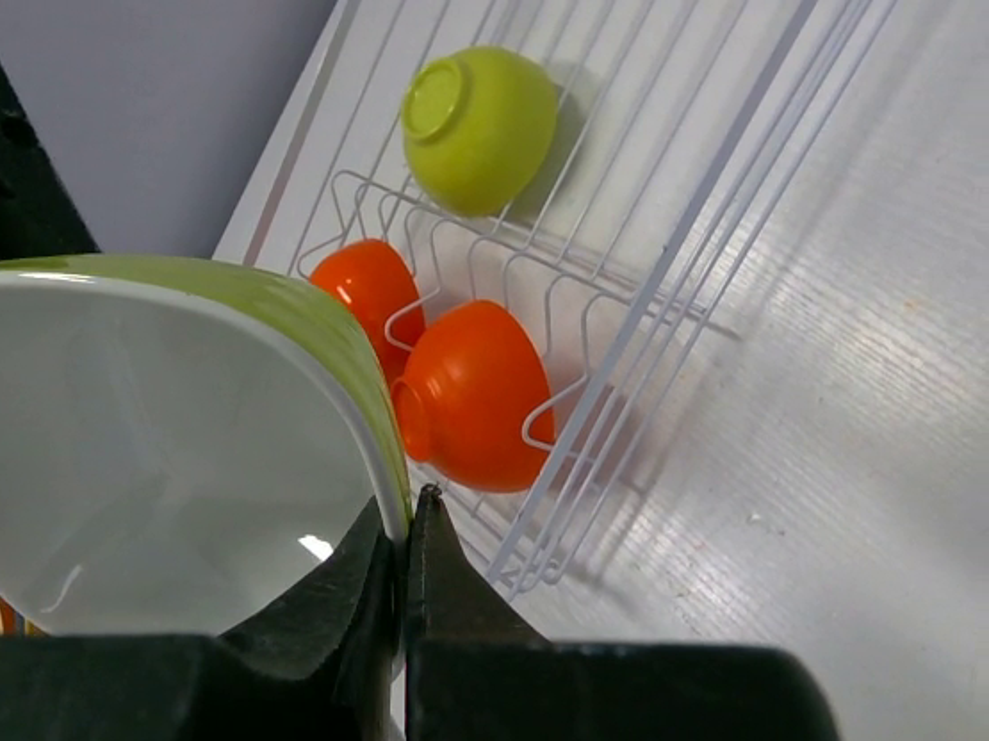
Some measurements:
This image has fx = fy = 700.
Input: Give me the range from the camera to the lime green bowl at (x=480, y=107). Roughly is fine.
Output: Somewhere near 43 cm.
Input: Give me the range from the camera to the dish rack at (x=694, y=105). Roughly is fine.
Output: Somewhere near 41 cm.
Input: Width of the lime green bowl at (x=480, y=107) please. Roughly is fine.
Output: It's about 10 cm across.
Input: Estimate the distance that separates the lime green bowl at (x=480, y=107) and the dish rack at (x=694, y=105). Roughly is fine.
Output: The distance is about 13 cm.
